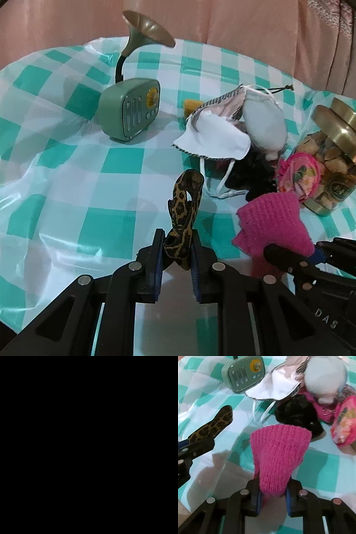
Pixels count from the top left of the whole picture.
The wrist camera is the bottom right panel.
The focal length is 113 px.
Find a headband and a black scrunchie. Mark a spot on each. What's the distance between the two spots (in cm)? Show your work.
Headband: at (212, 428), depth ≈ 13.5 cm
Black scrunchie: at (297, 415), depth ≈ 14.5 cm
Offset in the image plane ≈ 11.4 cm
Depth offset = 14.5 − 13.5 = 1.0 cm
Total distance = √(offset in the image plane² + depth offset²) = √(11.4² + 1.0²) = 11.4 cm
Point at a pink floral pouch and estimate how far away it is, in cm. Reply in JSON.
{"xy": [348, 422], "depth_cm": 10.8}
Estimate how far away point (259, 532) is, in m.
0.10
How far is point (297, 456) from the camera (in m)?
0.10
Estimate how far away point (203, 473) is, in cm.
15.7
